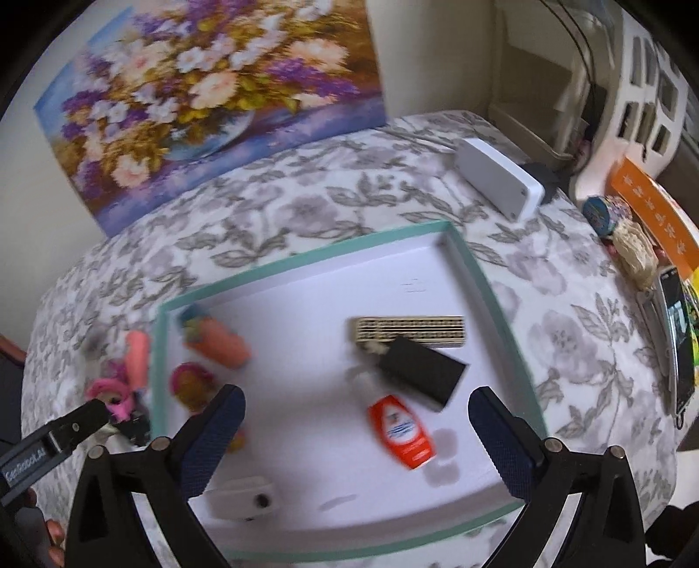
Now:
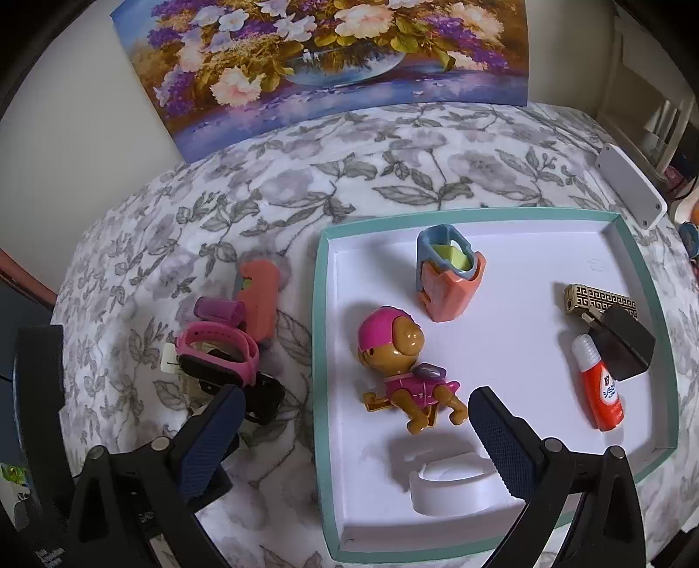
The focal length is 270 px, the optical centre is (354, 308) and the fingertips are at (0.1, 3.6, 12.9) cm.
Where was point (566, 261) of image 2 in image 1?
[372, 291]
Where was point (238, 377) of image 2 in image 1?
[115, 415]
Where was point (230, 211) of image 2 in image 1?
[125, 289]
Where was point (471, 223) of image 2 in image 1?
[262, 279]
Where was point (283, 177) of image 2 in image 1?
[158, 255]
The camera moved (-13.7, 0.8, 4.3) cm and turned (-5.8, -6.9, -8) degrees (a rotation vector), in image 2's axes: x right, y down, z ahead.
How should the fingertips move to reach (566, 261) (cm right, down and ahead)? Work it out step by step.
Same point in image 1: (372, 291)
Lens distortion: too large to triangulate
Estimated depth ≈ 17.3 cm
Right of the camera ≈ 18.0 cm
Down from the camera ≈ -3.9 cm
From the fingertips = (right, down, depth) - fingertips = (18.0, -3.9, 17.3) - (0.1, 3.6, 12.9) = (17.9, -7.5, 4.4) cm
Is that point where the fingertips would close? no
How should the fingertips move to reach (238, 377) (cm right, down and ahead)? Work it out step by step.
Same point in image 1: (115, 415)
Lens distortion: too large to triangulate
Estimated depth ≈ 14.3 cm
Right of the camera ≈ -6.7 cm
Down from the camera ≈ 4.1 cm
From the fingertips = (right, down, depth) - fingertips = (-6.7, 4.1, 14.3) - (0.1, 3.6, 12.9) = (-6.8, 0.5, 1.4) cm
Is that point where the fingertips would close? no
